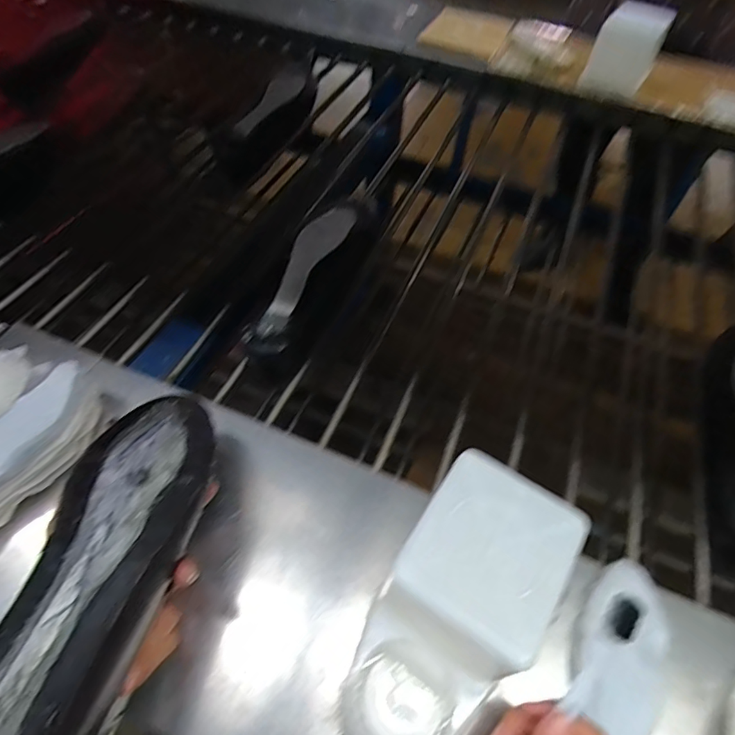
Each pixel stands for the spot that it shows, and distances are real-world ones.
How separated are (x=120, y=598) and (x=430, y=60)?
1130 millimetres

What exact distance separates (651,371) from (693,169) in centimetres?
48.0

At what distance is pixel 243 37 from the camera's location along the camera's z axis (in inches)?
41.96

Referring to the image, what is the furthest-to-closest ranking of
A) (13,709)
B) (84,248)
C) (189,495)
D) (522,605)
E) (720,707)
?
(84,248) > (720,707) > (189,495) > (522,605) > (13,709)

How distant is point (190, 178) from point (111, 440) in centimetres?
110.5

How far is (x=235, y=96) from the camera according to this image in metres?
1.157

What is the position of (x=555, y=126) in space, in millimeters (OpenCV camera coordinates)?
(373, -477, 937)

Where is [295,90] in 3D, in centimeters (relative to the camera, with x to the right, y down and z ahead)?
(-12.6, -48.4, 82.7)

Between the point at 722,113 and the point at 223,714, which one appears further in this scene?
the point at 722,113

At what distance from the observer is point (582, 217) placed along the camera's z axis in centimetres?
101.8

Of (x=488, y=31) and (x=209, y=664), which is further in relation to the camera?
(x=488, y=31)

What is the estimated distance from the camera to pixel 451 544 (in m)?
0.303

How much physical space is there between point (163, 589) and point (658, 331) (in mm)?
1009

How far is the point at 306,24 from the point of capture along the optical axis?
1.242 m

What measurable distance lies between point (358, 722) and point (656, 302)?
3.191 ft

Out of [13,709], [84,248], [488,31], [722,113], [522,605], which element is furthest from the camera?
[84,248]

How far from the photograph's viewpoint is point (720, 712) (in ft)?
1.117

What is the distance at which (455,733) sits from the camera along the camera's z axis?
30.6 centimetres

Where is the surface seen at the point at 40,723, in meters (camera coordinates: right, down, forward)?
(-0.149, 0.163, 0.216)

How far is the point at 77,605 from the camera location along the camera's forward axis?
0.839 ft

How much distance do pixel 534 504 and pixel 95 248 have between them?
1.255 m

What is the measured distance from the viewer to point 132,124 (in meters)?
1.117
